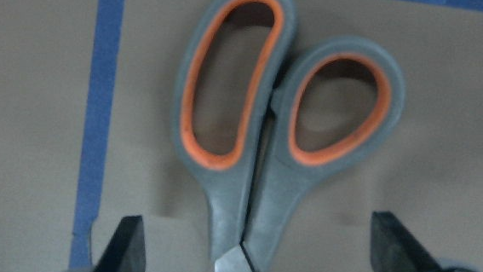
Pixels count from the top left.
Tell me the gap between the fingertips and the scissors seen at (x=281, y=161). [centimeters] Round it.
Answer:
4 centimeters.
